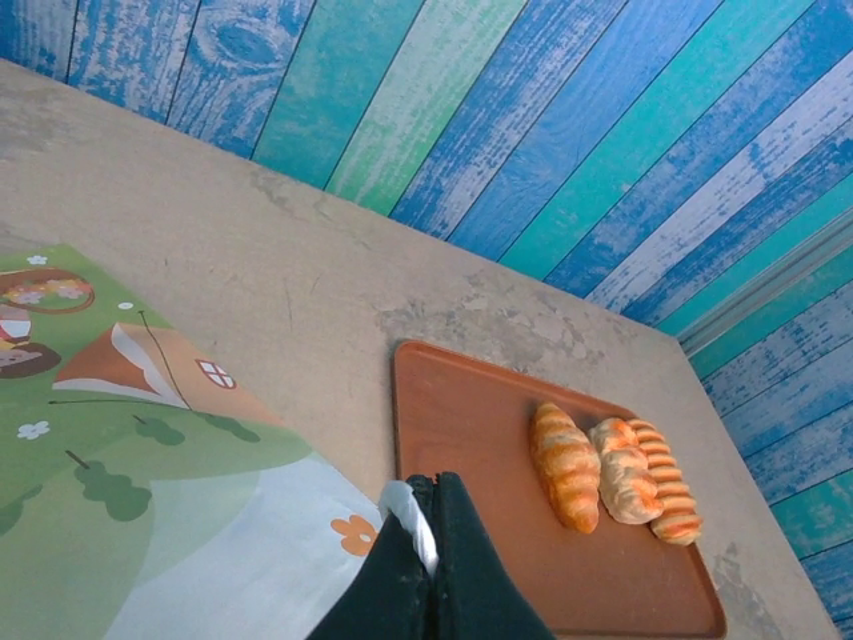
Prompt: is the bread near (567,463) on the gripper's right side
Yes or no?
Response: Yes.

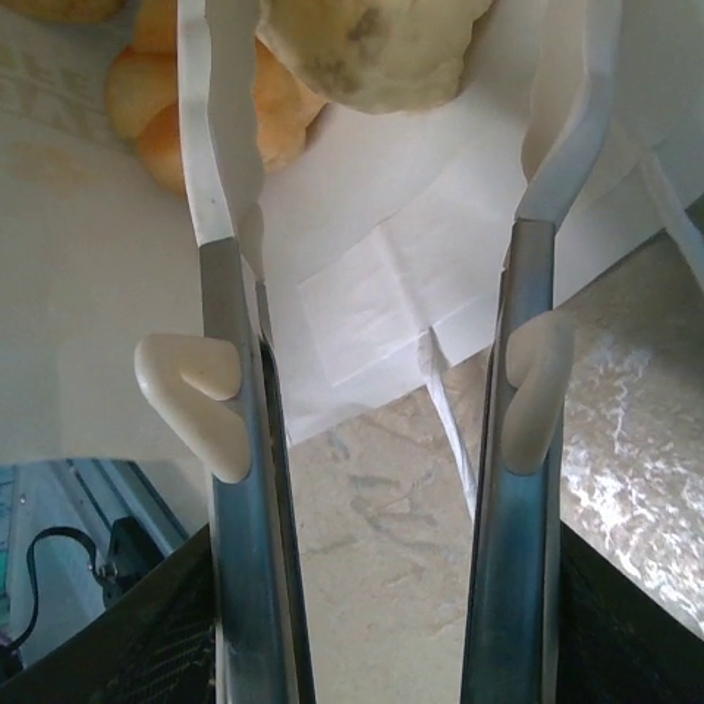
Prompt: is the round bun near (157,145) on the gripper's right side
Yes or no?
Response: No.

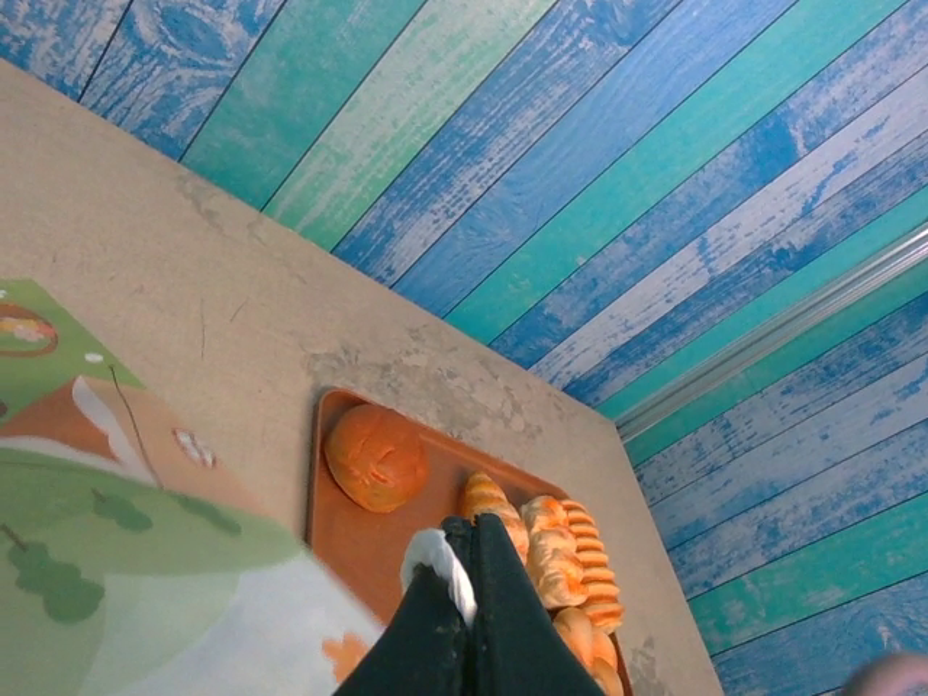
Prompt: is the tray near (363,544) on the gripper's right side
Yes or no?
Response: No.

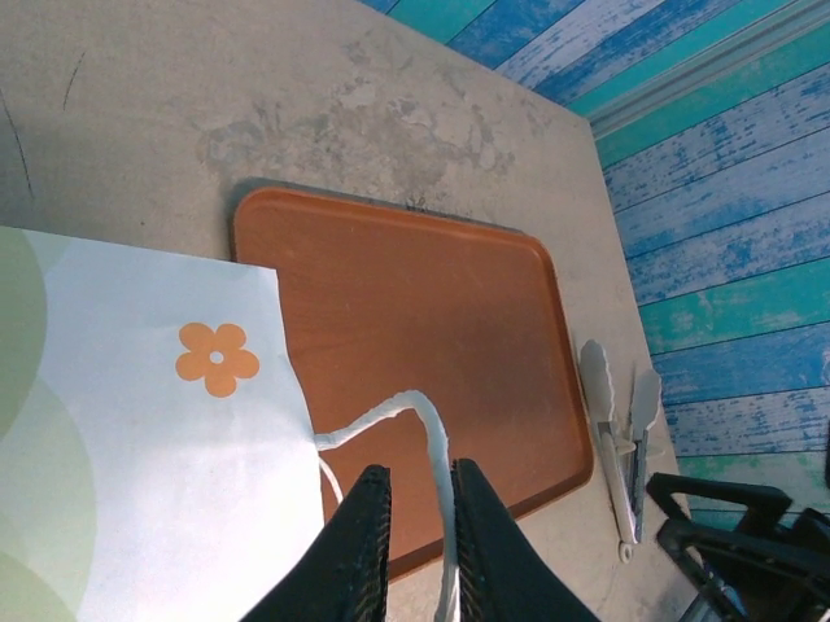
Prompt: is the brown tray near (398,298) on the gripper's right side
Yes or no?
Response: No.

